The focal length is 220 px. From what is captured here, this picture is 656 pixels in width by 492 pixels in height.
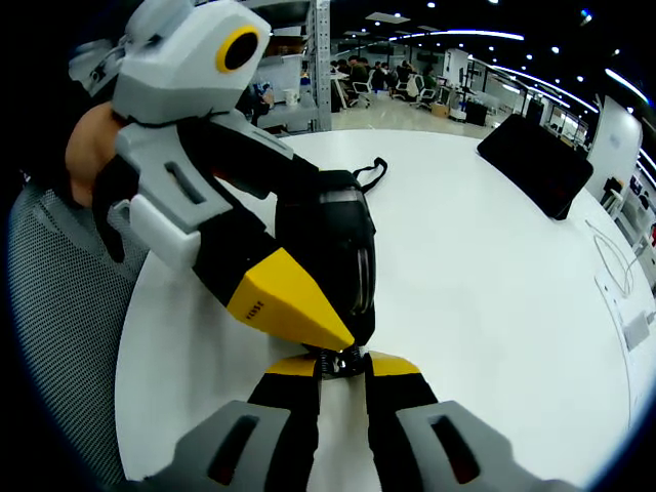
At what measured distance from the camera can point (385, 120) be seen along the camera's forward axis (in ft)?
9.67

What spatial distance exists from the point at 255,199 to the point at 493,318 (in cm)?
26.6

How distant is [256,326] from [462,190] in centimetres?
28.4

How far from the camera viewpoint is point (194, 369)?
0.11m

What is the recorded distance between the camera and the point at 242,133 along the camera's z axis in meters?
0.12

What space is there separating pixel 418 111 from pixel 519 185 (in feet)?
14.87

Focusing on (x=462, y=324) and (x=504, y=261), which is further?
(x=504, y=261)

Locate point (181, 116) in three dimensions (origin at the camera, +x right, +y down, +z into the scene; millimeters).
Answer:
(-81, -71, 75)

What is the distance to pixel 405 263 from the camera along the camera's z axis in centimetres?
16.9

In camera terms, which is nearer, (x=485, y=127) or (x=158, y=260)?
(x=158, y=260)

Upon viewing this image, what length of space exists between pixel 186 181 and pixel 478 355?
18.8 cm

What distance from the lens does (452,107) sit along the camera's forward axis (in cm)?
325.0

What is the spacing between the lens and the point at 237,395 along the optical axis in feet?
0.34

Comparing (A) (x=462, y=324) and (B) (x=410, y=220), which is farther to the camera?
(B) (x=410, y=220)

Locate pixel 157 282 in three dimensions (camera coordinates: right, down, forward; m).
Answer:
(-0.179, 0.030, 0.161)

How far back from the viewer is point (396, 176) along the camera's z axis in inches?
10.29

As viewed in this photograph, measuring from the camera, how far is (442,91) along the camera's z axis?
3268 millimetres

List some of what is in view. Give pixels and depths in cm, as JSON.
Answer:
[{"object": "small metal hook", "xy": [339, 358], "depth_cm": 11.3}]
